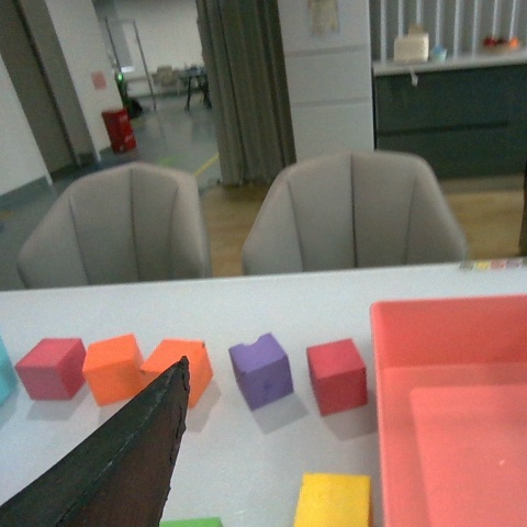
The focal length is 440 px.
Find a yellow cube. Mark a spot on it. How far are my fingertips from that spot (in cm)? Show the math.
Where the fingertips would meet: at (351, 367), depth ≈ 10.0 cm
Yellow cube: at (334, 500), depth ≈ 34.9 cm
Ahead = object depth - fingertip depth = 34.9 - 10.0 = 24.9 cm
Right of the fingertips ≈ 0.6 cm
Down from the fingertips ≈ 16.4 cm
Distance = √(ahead² + right² + down²) = √(24.9² + 0.6² + 16.4²) = 29.8 cm
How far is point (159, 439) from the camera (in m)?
0.083
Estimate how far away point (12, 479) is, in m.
0.463
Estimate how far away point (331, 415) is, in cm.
50.4
